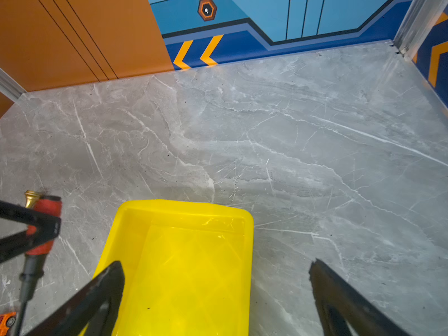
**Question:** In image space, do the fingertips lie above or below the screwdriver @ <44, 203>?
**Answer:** below

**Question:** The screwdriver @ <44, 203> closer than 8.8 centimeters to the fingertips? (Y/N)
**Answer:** N

